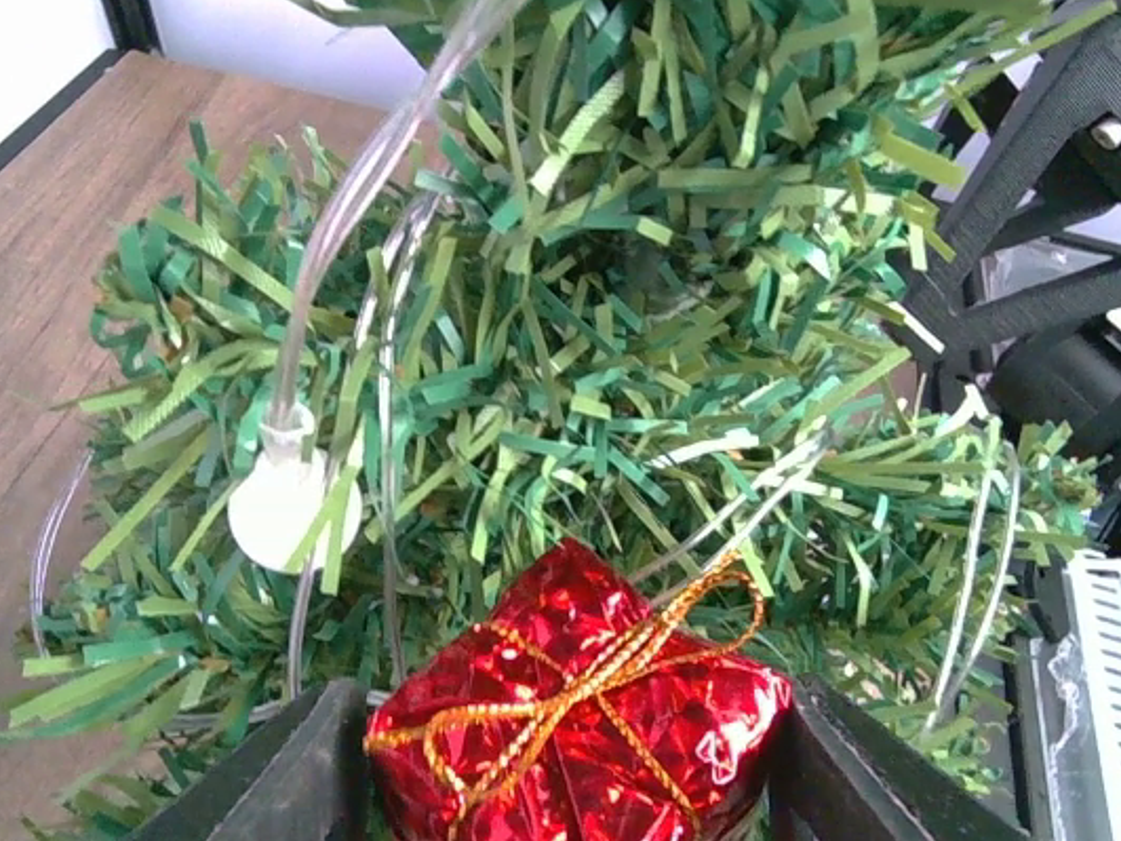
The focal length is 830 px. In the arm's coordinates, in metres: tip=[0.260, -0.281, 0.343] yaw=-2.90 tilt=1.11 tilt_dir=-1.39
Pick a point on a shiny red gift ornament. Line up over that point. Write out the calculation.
Shiny red gift ornament: at (567, 766)
Going straight down, the gripper lands at: (565, 727)
Offset right in the picture ≈ -0.001 m
Offset up in the picture ≈ -0.009 m
Picture right, in the arm's axes = (cos(yaw), sin(yaw)) = (cos(-2.90), sin(-2.90)) = (-0.971, -0.239)
Picture up, in the arm's axes = (-sin(yaw), cos(yaw)) = (0.239, -0.971)
Move = offset right × picture right + offset up × picture up = -0.001 × (-0.971, -0.239) + (-0.009) × (0.239, -0.971) = (-0.001, 0.009) m
Target = tip + move = (0.260, -0.281) + (-0.001, 0.009) = (0.259, -0.272) m
Distance to move = √((-0.001)² + 0.009²) = 0.009 m
Lined up before the move (within 0.02 m)? 0.009 < 0.02, so yes
